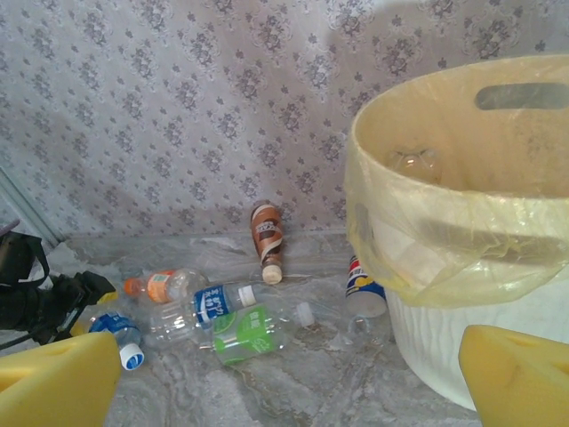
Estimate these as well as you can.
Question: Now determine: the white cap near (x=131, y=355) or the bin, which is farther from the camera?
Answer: the white cap

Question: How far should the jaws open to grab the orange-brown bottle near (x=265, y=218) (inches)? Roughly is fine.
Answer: 2 inches

